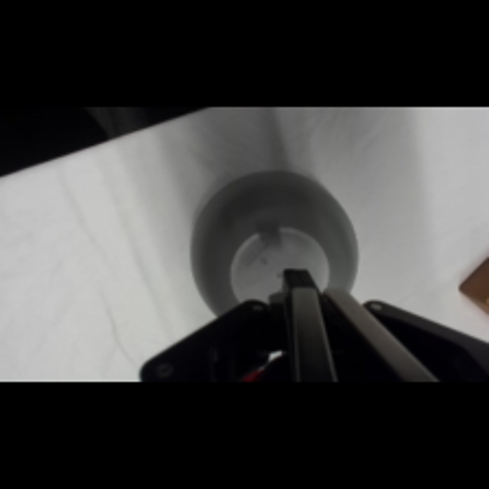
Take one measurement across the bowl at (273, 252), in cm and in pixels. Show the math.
Physical size ≈ 15.0 cm
Edge pixels: (193, 253), (349, 222)
Size in the image = √((349 − 193)² + (253 − 222)²) = 159 px
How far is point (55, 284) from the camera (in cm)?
29.1
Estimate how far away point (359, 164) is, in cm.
26.5
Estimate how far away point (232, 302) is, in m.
0.235
